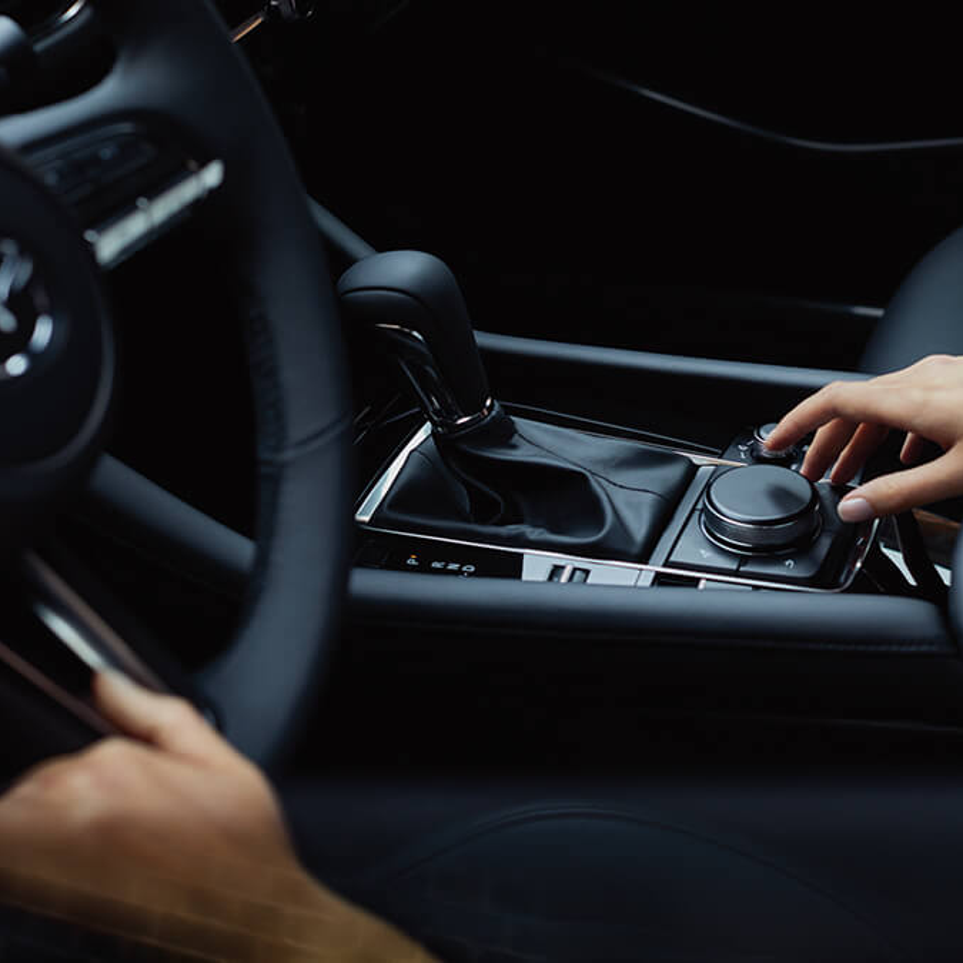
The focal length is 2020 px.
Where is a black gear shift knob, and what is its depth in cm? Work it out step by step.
Pixel: (423, 333)
Opposite edges: (373, 256), (480, 421)
Apparent span = sqrt((480 - 373)^2 + (421 - 256)^2) = 197 px
Real span: about 9.1 cm
Distance = focal length * real span / apparent span = 2020 * 9.1 / 197 = 93.3 cm
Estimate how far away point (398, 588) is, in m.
0.832
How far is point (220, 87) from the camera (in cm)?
72.5
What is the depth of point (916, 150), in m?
1.267
